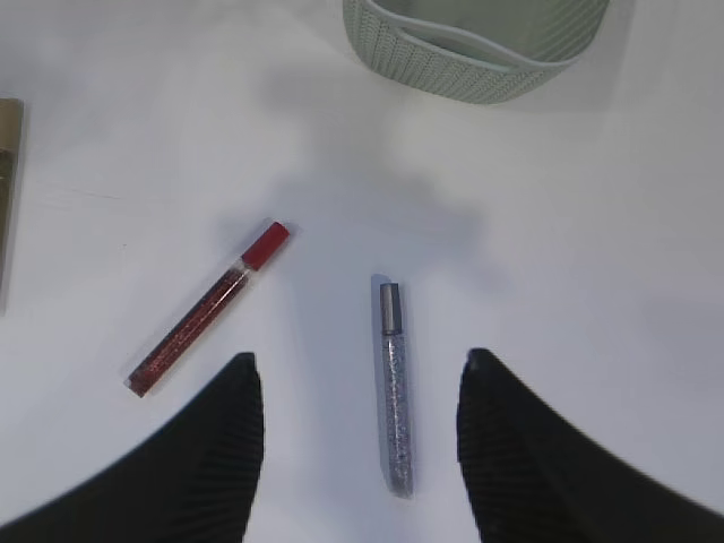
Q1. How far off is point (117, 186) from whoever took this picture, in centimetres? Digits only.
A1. 35.0

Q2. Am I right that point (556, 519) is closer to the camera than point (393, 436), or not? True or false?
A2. true

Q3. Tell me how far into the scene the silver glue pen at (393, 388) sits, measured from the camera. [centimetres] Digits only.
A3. 34.5

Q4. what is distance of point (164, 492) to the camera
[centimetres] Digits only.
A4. 7.0

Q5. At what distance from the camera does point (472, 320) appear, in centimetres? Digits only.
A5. 36.9

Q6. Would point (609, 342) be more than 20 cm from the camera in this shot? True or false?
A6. true

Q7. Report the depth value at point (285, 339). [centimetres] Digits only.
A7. 35.0

